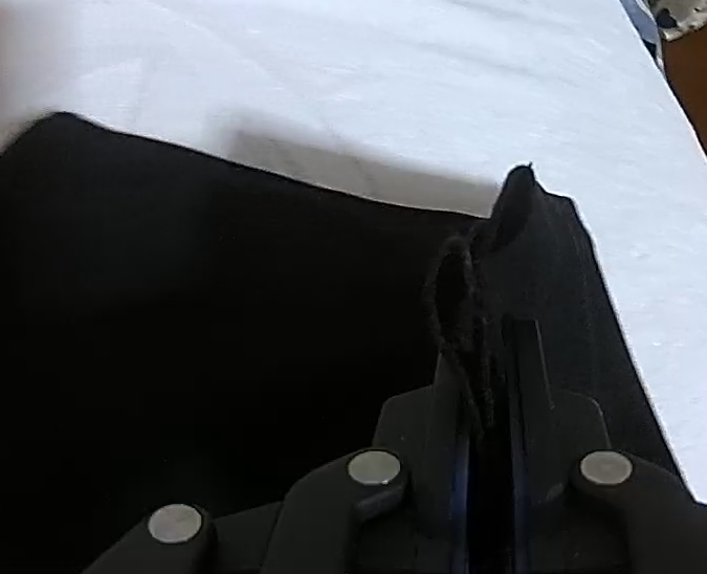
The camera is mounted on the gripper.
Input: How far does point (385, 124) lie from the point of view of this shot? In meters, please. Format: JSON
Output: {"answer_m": 0.228}
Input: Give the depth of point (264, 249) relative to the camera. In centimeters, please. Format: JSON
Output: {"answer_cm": 17.8}
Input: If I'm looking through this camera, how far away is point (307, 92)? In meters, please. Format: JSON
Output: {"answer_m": 0.216}
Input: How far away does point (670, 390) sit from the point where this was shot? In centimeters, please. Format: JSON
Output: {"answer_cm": 24.9}
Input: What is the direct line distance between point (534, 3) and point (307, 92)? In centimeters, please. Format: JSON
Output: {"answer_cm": 17.3}
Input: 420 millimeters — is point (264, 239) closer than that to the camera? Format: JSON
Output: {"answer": true}
